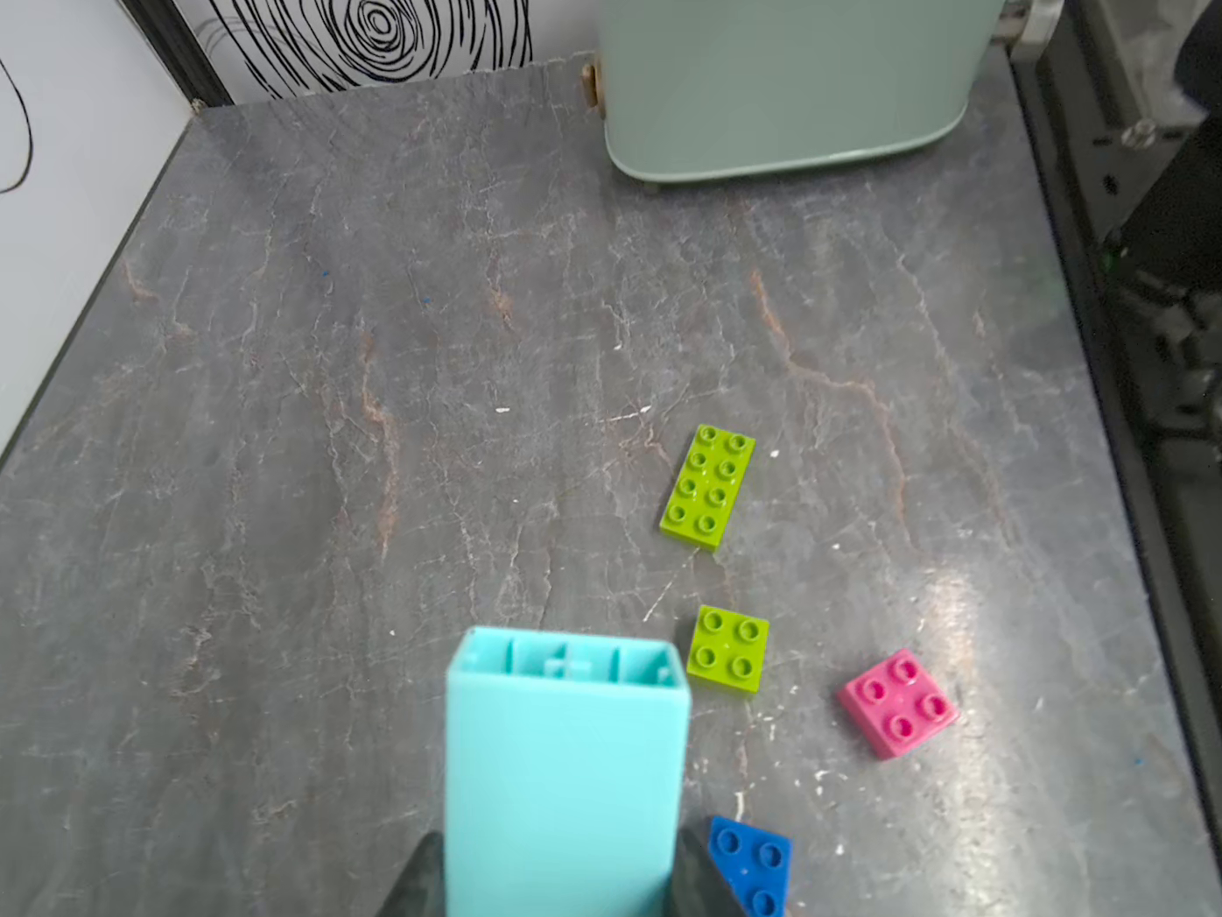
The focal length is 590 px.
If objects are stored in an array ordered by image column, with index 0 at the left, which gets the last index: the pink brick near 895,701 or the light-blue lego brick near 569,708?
the pink brick
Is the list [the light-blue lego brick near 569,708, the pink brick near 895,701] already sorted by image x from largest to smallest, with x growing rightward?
no
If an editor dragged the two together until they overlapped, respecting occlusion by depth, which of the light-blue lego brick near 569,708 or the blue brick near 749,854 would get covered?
the blue brick
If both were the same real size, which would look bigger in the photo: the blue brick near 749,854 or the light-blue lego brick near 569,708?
the light-blue lego brick
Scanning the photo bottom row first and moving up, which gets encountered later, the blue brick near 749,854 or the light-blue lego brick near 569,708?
the light-blue lego brick
